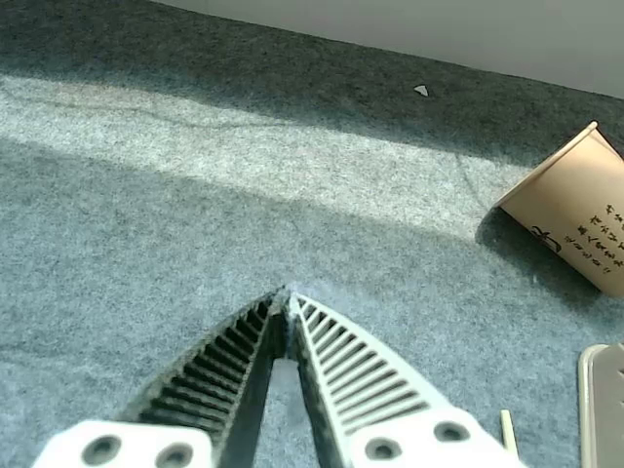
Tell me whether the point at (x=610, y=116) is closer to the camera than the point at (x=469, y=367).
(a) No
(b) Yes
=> (a)
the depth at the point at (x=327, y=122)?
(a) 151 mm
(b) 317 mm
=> (b)
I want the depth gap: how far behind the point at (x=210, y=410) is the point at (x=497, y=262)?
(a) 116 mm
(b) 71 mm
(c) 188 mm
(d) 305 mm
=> (c)
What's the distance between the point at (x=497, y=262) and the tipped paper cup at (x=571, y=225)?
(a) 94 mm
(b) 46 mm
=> (b)
